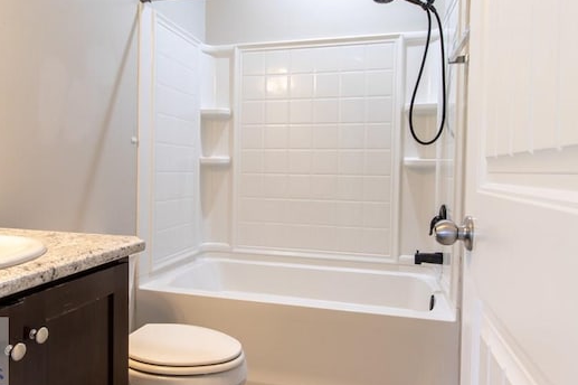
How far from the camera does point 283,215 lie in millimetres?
2774

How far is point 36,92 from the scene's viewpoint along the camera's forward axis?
135 cm

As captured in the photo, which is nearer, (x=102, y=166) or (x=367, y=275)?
(x=102, y=166)

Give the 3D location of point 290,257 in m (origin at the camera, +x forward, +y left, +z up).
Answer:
(2.75, 0.00, -0.44)

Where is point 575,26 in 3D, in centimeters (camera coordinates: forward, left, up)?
(39, -27, 16)

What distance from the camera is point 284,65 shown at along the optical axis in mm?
2706

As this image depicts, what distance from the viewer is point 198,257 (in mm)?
2752

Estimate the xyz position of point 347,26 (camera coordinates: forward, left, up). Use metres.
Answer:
(2.62, -0.38, 1.09)

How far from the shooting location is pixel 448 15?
214cm

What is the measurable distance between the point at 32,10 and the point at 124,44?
56cm

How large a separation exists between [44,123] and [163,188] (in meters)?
0.95

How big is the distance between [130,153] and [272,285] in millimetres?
1282

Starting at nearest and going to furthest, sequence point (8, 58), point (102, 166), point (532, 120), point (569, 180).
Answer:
point (569, 180) → point (532, 120) → point (8, 58) → point (102, 166)

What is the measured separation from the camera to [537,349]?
0.46 meters

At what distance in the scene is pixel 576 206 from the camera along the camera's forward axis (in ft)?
1.24

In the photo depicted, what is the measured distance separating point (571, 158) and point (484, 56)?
0.41 meters

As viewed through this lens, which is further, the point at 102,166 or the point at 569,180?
the point at 102,166

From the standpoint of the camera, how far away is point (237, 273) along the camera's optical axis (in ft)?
9.01

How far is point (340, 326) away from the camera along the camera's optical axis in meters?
1.85

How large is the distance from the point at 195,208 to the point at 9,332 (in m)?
2.02

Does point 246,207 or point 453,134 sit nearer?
point 453,134

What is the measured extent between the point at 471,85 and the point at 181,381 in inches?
47.7

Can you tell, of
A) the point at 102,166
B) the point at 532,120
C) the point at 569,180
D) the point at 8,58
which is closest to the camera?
the point at 569,180
